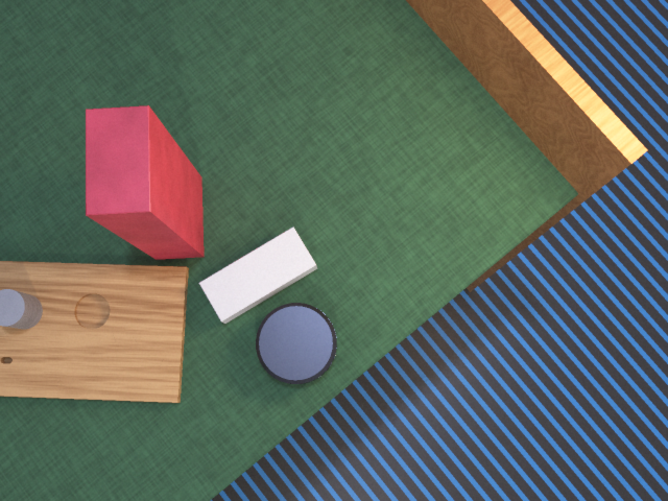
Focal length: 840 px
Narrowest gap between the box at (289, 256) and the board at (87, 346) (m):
0.018 m
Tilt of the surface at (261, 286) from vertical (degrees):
90°
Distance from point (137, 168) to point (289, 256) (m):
0.246 m
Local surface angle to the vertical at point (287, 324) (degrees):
90°
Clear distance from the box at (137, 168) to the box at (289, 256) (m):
0.028 m
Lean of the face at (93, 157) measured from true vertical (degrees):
90°
